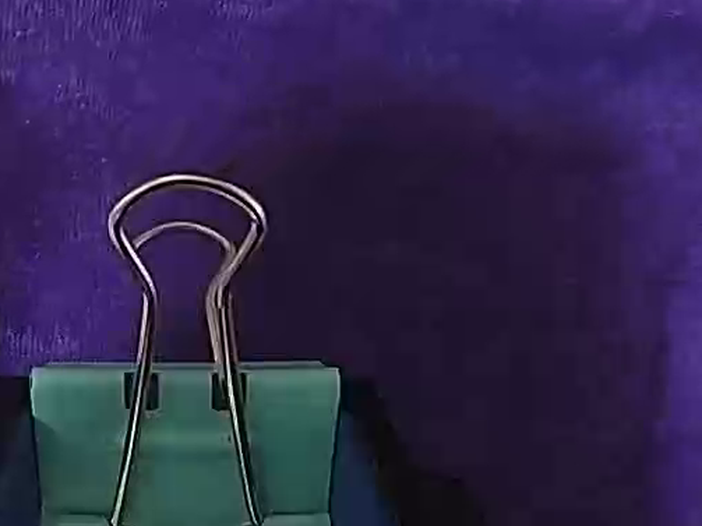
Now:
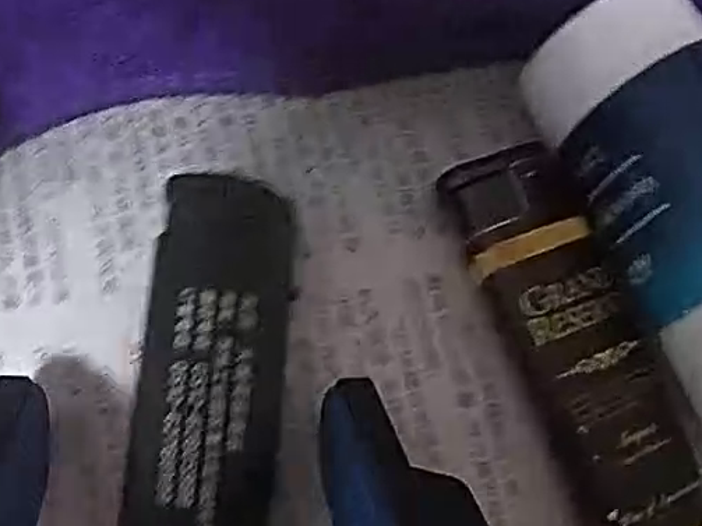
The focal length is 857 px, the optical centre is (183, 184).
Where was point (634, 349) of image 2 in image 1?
out of view
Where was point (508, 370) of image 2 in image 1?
out of view
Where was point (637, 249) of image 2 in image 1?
out of view
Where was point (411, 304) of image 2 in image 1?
out of view
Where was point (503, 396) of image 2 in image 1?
out of view
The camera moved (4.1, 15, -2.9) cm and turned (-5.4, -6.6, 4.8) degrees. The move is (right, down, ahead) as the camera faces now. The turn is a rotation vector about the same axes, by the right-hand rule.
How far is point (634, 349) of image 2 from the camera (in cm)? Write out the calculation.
Match in image 1: out of view, so can't triangulate
Estimated depth ≈ 12.0 cm
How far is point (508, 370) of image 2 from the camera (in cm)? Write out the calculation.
Match in image 1: out of view, so can't triangulate
Estimated depth ≈ 13.0 cm
